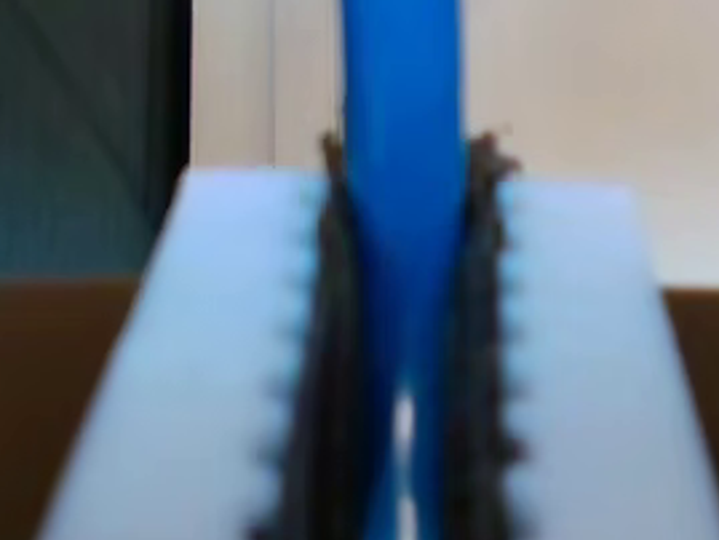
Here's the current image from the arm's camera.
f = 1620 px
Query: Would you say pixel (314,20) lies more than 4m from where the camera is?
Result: No
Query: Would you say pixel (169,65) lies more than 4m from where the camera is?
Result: No
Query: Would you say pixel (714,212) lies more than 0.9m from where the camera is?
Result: Yes
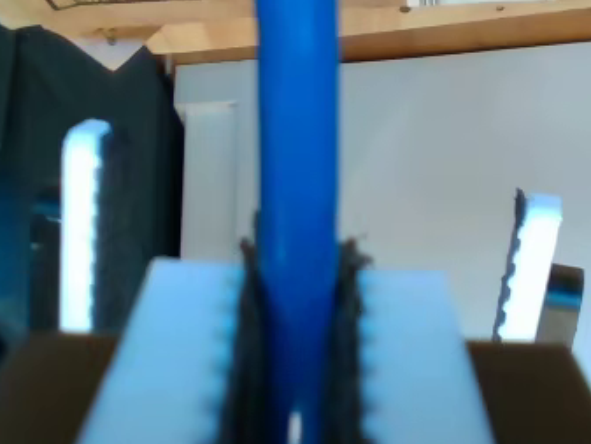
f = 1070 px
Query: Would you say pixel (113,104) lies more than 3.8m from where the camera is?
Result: No
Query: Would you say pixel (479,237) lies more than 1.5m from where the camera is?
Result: Yes
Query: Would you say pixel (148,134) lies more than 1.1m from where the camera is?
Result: Yes
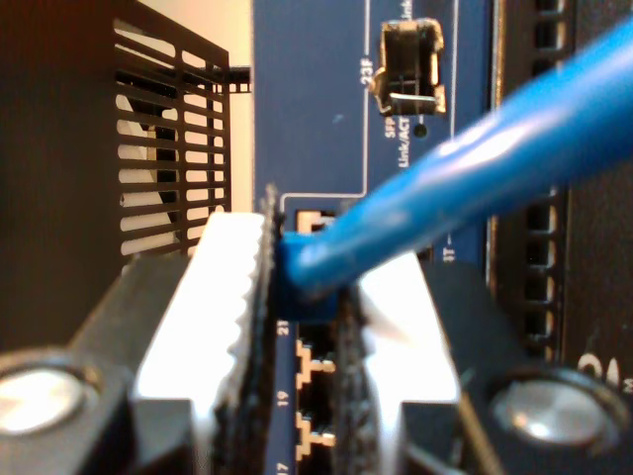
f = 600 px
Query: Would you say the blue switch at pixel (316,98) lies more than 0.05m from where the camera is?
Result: Yes
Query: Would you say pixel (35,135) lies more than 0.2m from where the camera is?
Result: Yes
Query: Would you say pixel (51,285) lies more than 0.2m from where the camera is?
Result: Yes
